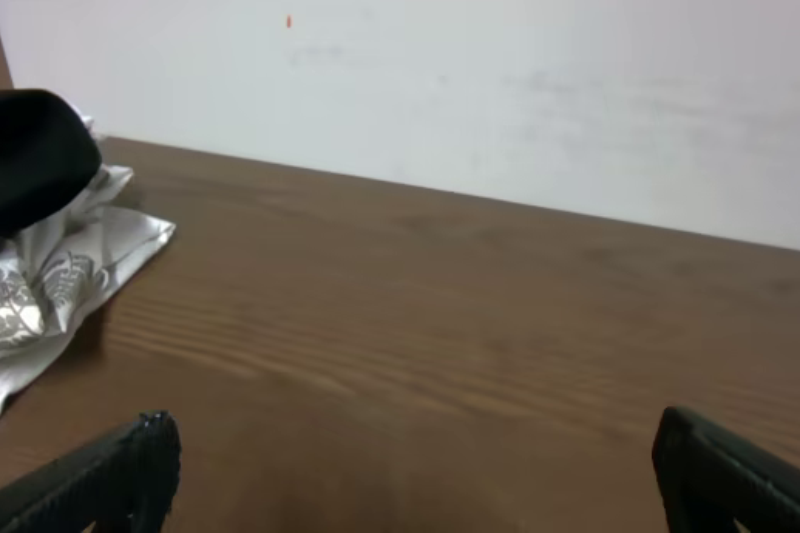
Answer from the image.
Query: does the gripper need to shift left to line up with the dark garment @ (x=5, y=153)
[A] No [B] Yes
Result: [B]
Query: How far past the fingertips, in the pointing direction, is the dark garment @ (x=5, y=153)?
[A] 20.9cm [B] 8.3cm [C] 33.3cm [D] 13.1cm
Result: [A]
